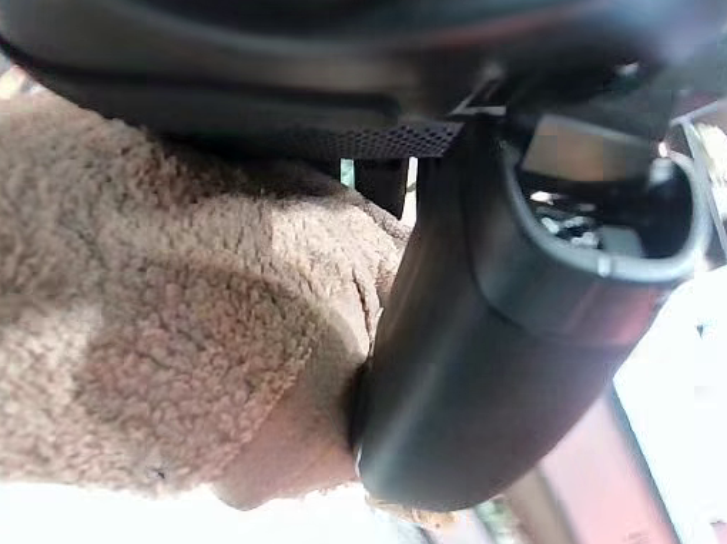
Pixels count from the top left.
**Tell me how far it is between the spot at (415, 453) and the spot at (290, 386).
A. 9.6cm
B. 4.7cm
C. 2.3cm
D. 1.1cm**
C

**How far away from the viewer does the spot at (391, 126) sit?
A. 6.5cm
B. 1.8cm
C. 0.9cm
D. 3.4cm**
A

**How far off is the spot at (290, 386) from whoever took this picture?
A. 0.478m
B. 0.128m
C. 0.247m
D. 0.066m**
D

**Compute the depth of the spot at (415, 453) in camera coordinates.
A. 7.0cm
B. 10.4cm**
A

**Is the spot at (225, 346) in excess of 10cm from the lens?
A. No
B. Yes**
A

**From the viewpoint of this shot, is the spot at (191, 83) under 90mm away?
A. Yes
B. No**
A

